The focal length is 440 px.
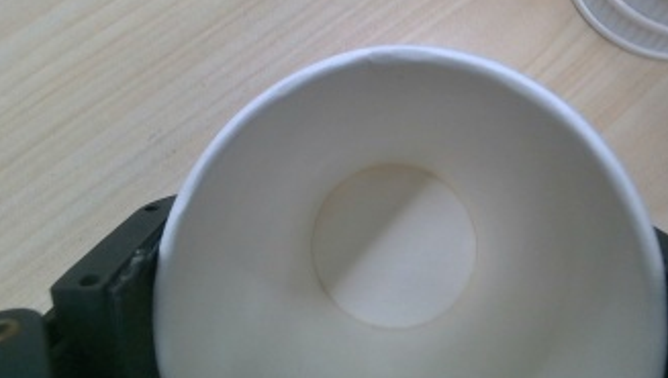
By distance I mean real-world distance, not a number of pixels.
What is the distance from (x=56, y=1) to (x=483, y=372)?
0.214 m

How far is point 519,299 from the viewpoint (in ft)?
0.314

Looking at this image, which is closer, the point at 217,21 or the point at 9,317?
the point at 9,317

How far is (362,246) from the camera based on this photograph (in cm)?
14.3

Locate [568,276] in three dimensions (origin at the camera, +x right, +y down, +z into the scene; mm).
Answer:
(43, 16, 82)

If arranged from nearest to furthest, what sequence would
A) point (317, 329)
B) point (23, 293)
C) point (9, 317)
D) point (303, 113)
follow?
point (9, 317) → point (303, 113) → point (317, 329) → point (23, 293)

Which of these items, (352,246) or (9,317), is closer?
(9,317)

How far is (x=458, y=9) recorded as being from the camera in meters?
0.184

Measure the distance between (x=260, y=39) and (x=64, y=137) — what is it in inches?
3.45

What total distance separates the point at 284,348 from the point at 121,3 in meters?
0.165

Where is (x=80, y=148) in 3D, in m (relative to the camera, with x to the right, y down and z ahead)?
(-0.100, -0.016, 0.173)

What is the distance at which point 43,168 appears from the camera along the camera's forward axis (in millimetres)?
171

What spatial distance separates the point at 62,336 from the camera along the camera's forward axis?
0.064 m

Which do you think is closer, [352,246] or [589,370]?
[589,370]

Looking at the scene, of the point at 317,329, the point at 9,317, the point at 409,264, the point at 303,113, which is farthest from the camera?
the point at 409,264

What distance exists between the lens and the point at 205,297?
3.30 inches

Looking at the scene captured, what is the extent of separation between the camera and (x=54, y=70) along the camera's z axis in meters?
0.180

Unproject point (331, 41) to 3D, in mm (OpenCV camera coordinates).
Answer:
(-1, -60, 181)

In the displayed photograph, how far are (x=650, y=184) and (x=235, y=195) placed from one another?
0.160 m

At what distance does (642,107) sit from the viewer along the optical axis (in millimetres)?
173

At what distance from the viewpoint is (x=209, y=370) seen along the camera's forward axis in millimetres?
81

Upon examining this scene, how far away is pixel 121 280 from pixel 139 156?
0.391 ft
